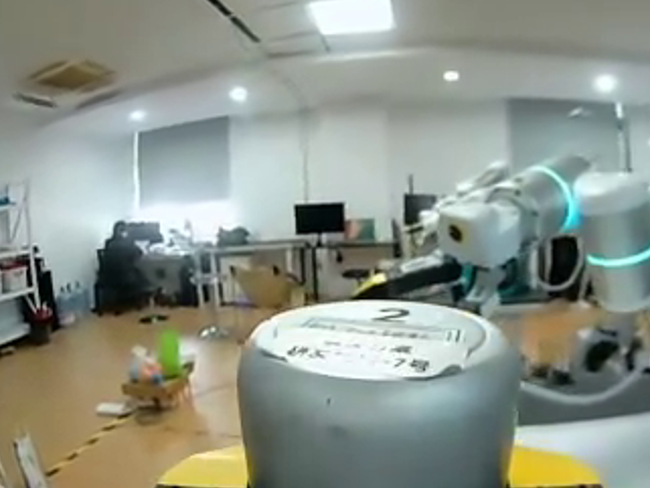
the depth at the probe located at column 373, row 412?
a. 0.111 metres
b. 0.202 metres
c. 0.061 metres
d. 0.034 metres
c
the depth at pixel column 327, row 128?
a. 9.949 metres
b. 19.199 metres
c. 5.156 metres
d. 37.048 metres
c
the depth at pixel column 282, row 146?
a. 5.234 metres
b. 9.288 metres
a
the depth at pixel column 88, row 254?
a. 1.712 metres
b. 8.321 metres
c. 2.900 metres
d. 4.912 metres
d
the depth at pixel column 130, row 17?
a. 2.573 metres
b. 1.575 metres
a
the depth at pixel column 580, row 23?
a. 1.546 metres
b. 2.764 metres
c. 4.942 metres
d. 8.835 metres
b
